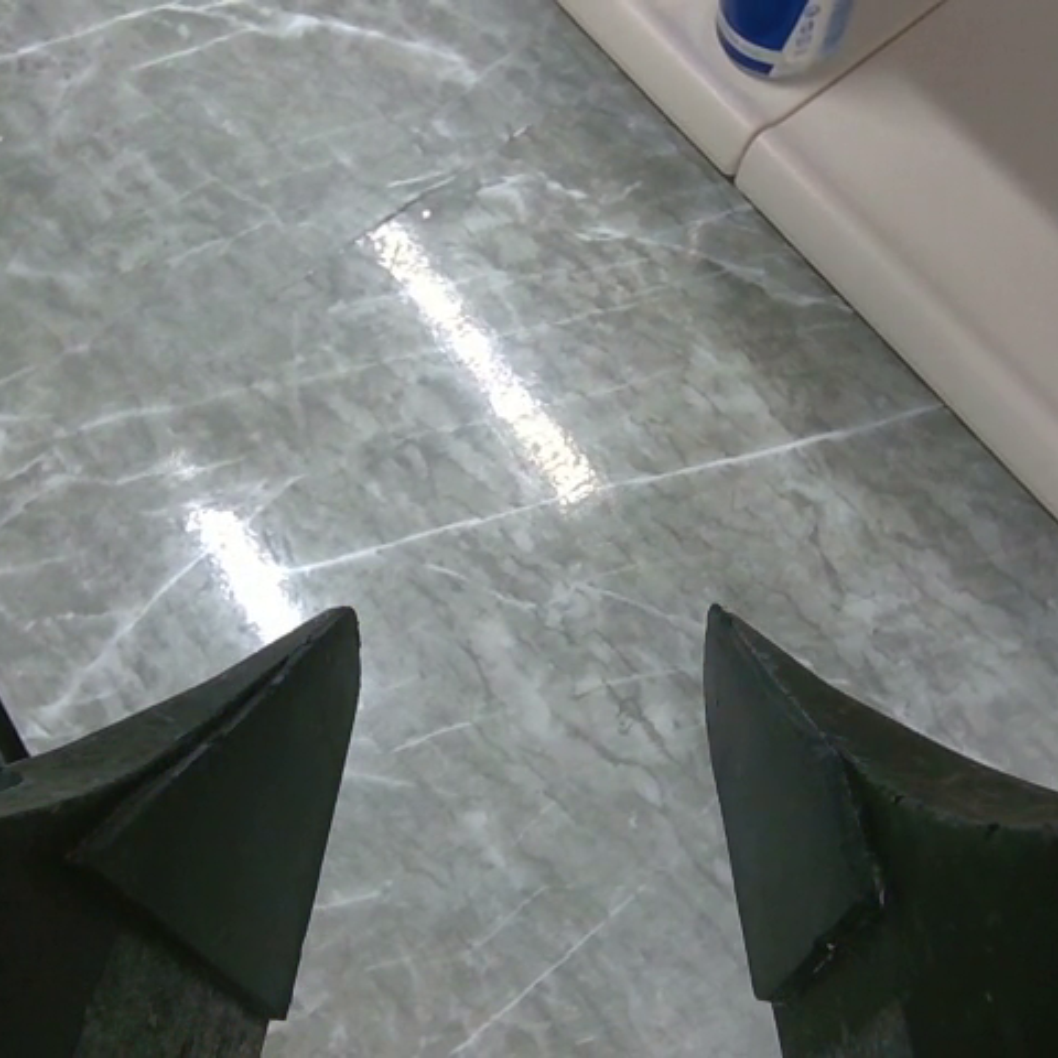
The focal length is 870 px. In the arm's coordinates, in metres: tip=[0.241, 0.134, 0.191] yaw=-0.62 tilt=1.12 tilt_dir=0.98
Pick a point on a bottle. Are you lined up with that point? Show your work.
Bottle: pixel (772, 38)
Spot straight below the gripper: (576, 691)
Error right in the picture ≈ 0.079 m
Error up in the picture ≈ 0.244 m
Picture right, in the arm's axes = (cos(yaw), sin(yaw)) = (cos(-0.62), sin(-0.62)) = (0.814, -0.581)
Picture up, in the arm's axes = (-sin(yaw), cos(yaw)) = (0.581, 0.814)
Move = error right × picture right + error up × picture up = 0.079 × (0.814, -0.581) + 0.244 × (0.581, 0.814) = (0.206, 0.153) m
Goal = tip + move = (0.241, 0.134) + (0.206, 0.153) = (0.447, 0.287) m
Distance to move = √(0.206² + 0.153²) = 0.257 m
Lined up (within 0.02 m)? 0.257 ≥ 0.02, so no
